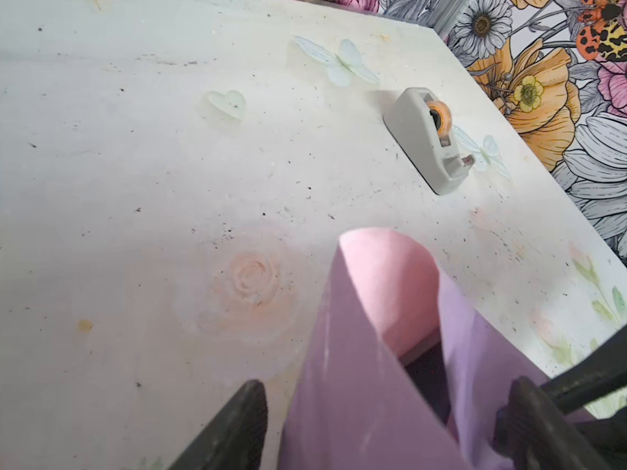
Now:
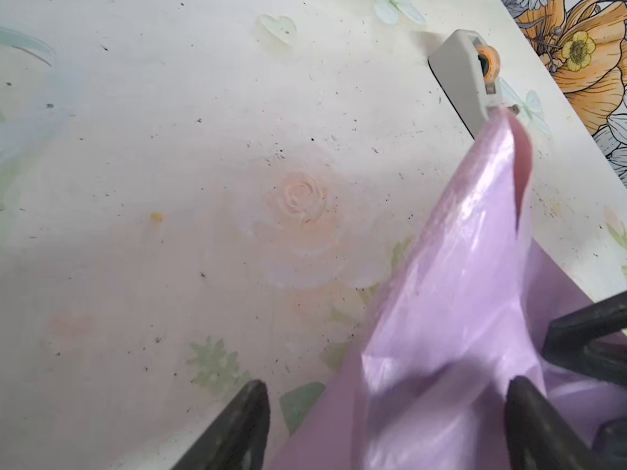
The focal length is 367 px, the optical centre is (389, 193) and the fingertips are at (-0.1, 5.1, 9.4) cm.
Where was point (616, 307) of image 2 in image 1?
[561, 390]
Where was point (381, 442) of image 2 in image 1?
out of view
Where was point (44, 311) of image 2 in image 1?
out of view
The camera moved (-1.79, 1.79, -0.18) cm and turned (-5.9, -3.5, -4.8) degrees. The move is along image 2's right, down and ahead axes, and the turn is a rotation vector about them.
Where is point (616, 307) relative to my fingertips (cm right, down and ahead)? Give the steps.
Match in image 1: (561, 390)
Lens distortion: small
Without the rotation = (561, 390) rotated by (5.9, 3.5, 4.8) degrees = (564, 363)
Shift in y = 363 - 307 = 56 px
Pixels from centre = 363 - 193 = 170 px
Depth = (focal length * move down - pixels from centre * move ahead) / shift = (367 * 1.79 - 170 * (-0.18)) / 56 = (656.93 - (-30.6)) / 56 = 687.53 / 56 = 12.3 cm
Right of the camera: about 7.6 cm
Down from the camera: about 3.6 cm
From the fingertips = (right, down, depth) - fingertips = (7.6, 3.6, 12.3) - (-0.1, 5.1, 9.4) = (7.7, -1.5, 2.9) cm
Would the fingertips close on that exact spot? no
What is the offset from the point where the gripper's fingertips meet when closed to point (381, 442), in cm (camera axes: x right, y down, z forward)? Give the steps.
Match in image 1: out of view, so can't triangulate
Depth by eye: about 8.2 cm
Right of the camera: about -0.2 cm
Down from the camera: about 5.2 cm
From the fingertips = (right, down, depth) - fingertips = (-0.2, 5.2, 8.2) - (-0.1, 5.1, 9.4) = (-0.1, 0.1, -1.2) cm
Would the fingertips close on that exact spot? yes
